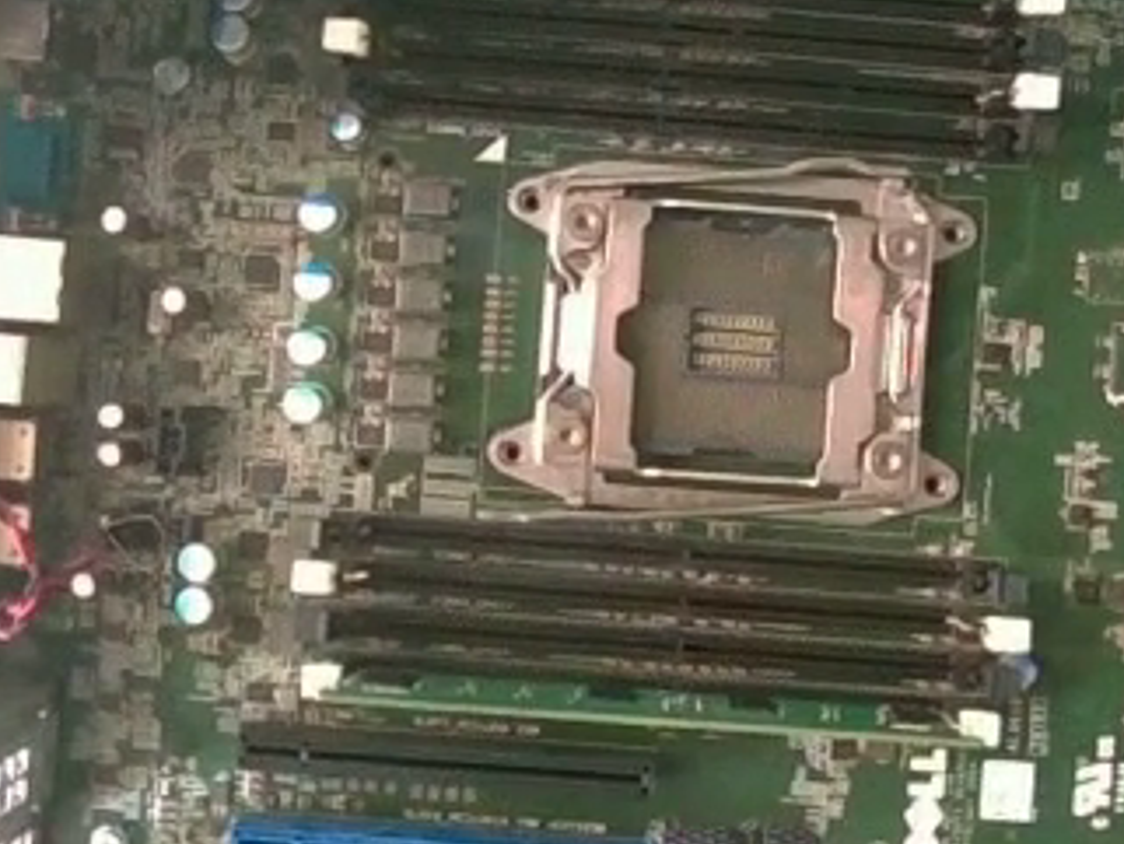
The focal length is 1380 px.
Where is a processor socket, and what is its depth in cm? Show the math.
Pixel: (737, 313)
Endpoints: (731, 173), (731, 509)
Size in the image = 509 − 173 = 336 px
Physical size ≈ 7.5 cm
Depth = focal length × physical size ÷ size in the image = 1380 × 7.5 ÷ 336 = 30.8 cm
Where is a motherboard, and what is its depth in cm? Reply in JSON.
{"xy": [646, 362], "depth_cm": 30.5}
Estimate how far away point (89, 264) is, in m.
0.293
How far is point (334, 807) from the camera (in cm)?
30.7
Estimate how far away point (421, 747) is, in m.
0.304
